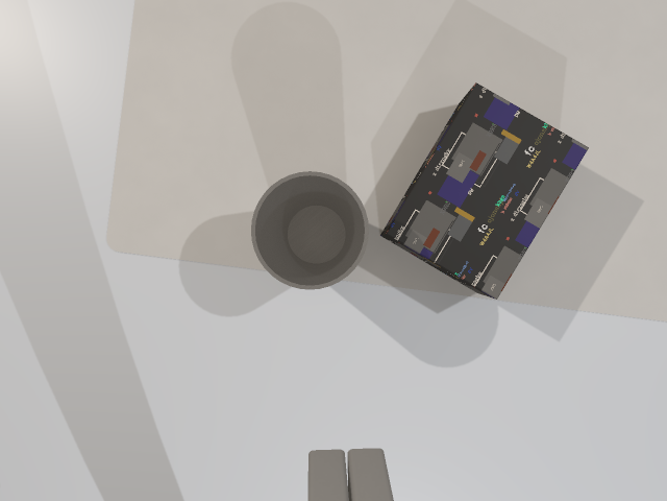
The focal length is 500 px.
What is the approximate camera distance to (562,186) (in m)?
0.393

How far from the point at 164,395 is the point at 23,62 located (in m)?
0.341

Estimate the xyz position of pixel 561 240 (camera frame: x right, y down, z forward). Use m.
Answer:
(0.205, -0.009, 0.452)

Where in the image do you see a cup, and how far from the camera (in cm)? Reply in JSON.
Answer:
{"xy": [310, 230], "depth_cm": 45.2}

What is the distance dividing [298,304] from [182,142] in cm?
18.5

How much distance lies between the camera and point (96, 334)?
460mm

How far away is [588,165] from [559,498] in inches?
11.88

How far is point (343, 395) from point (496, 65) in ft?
1.086

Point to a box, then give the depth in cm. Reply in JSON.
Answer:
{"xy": [484, 191], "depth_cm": 39.4}

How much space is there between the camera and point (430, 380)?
0.456 meters

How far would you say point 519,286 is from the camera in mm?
453

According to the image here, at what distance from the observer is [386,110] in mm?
454

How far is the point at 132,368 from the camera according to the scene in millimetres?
460

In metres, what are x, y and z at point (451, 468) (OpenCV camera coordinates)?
(0.108, 0.199, 0.456)

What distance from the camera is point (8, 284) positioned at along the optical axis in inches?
18.15

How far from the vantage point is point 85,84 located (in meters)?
0.459
